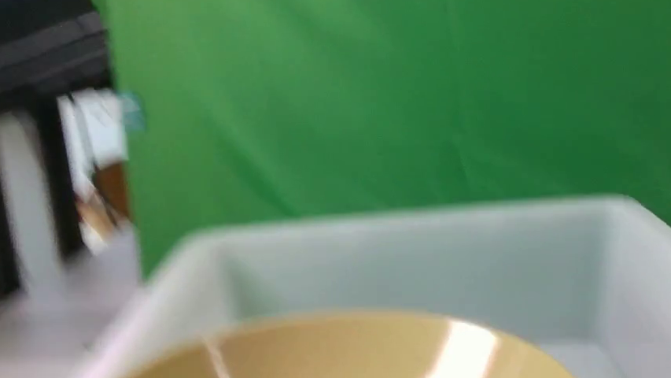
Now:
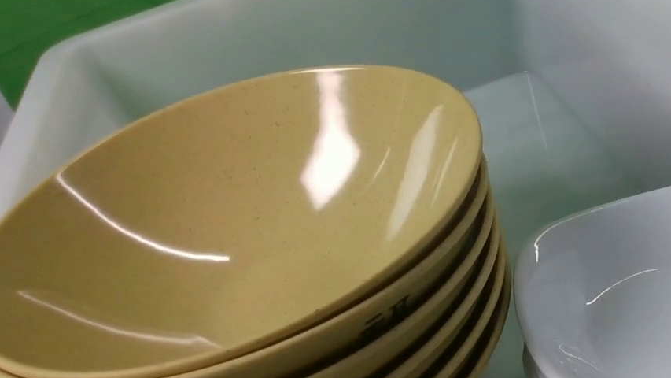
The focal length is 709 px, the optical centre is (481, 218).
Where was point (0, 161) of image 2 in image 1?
[135, 324]
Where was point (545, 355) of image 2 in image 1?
out of view
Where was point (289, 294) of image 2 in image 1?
out of view
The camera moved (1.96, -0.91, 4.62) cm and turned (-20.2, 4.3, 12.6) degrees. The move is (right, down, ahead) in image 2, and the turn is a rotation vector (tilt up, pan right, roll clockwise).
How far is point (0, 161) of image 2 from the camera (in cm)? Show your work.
Match in image 1: (135, 324)
Lens distortion: small
Corrected for the turn = (135, 324) rotated by (20.2, -4.3, -12.6) degrees = (75, 155)
Parallax in x = 75 - 0 = 75 px
Pixels from centre = 75 - 481 = -406 px
Depth = (focal length * move right - pixels from centre * move ahead) / parallax = (709 * 1.96 - (-406) * 4.62) / 75 = (1389.64 - (-1875.72)) / 75 = 3265.36 / 75 = 43.5 cm
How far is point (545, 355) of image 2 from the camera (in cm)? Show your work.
Match in image 1: out of view, so can't triangulate
Depth by eye ≈ 29.8 cm
